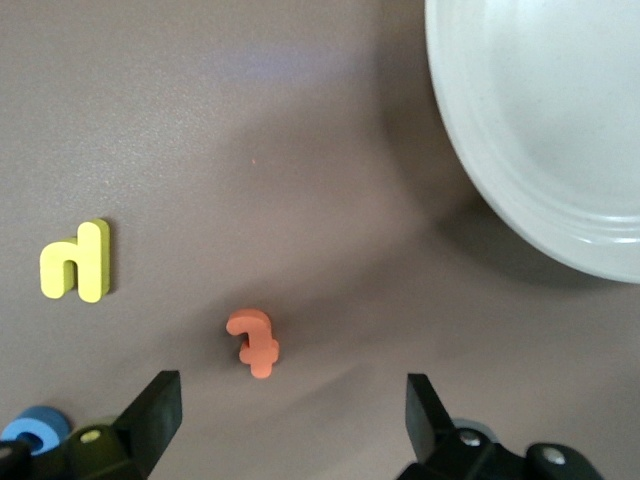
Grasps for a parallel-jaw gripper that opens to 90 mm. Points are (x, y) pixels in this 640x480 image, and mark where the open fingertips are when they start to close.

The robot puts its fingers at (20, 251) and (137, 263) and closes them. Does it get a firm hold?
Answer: Yes

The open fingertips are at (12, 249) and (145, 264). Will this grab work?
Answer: Yes

